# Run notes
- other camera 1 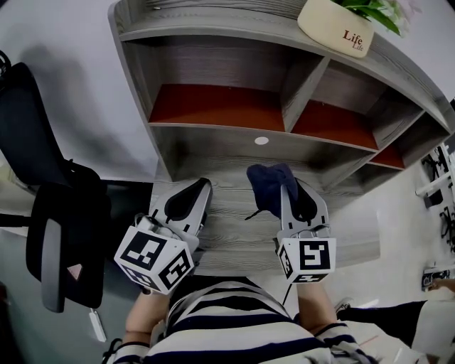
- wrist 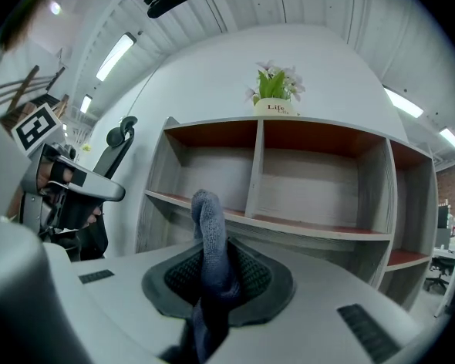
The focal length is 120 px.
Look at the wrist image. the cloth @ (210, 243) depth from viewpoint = 84mm
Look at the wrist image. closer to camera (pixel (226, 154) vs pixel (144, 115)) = Pixel (226, 154)
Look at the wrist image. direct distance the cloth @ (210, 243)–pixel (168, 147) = 381mm
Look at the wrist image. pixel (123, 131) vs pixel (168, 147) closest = Pixel (168, 147)
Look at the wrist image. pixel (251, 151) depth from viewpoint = 361mm
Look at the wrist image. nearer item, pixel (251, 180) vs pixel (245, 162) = Pixel (251, 180)
